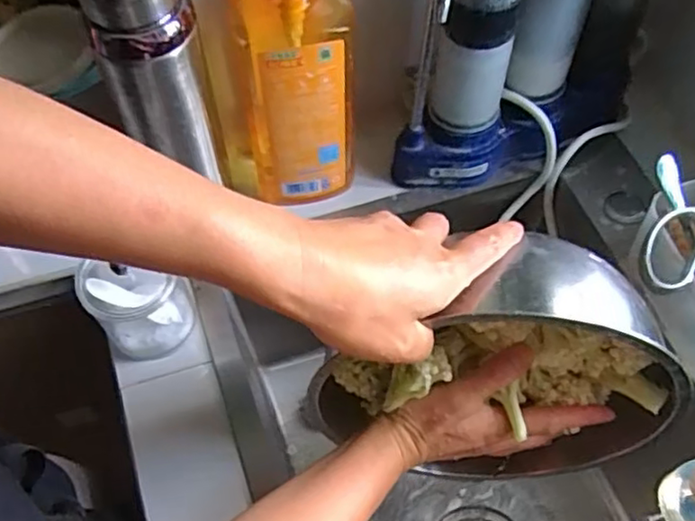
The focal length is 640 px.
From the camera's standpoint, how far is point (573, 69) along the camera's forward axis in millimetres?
625

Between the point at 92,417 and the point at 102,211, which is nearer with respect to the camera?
the point at 102,211

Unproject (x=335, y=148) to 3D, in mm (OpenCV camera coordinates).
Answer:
(-12, -95, 588)

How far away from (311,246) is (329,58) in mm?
263

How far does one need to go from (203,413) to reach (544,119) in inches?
16.34

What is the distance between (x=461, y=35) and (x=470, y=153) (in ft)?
0.376

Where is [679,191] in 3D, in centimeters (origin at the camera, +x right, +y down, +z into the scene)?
(26.4, -5.1, 53.9)

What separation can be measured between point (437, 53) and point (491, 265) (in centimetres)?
26.0

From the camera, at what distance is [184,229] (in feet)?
0.852

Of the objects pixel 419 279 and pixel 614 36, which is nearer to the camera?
pixel 419 279

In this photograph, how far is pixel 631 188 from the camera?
2.113ft

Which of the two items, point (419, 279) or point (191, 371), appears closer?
point (419, 279)

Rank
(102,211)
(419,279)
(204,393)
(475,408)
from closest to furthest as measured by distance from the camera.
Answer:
(102,211) < (419,279) < (475,408) < (204,393)

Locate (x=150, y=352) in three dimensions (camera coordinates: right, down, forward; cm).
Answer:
(-17.0, 8.1, 53.9)

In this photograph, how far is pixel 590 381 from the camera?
431mm

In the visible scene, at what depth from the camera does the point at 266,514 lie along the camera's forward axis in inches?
13.51

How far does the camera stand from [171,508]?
1.592 feet

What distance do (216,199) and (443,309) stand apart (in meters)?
0.129

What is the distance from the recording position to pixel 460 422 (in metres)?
0.400

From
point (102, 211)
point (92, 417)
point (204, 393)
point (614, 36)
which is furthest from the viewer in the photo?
point (92, 417)

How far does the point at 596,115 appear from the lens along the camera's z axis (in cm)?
65.2

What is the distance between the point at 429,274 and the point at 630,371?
0.159m

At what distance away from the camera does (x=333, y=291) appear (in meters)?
0.289
